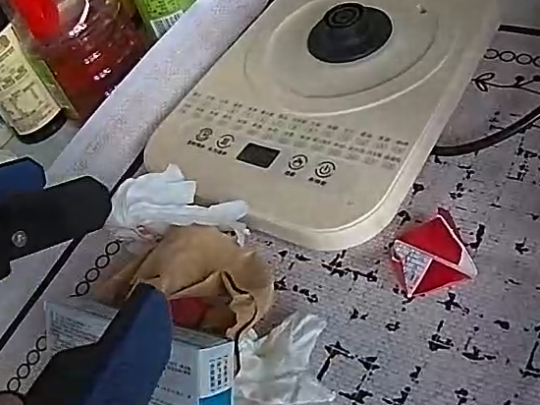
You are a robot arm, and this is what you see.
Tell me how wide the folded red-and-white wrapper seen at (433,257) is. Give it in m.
0.037 m
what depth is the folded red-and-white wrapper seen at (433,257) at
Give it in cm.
29.0 cm
